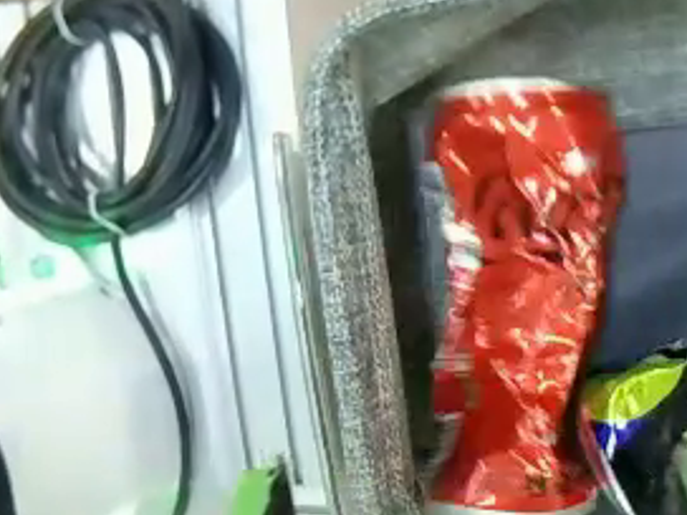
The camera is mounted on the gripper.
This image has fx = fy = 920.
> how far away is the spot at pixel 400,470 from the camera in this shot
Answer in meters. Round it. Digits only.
0.26
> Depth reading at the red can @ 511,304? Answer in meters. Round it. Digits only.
0.24
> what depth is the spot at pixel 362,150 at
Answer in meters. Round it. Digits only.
0.24
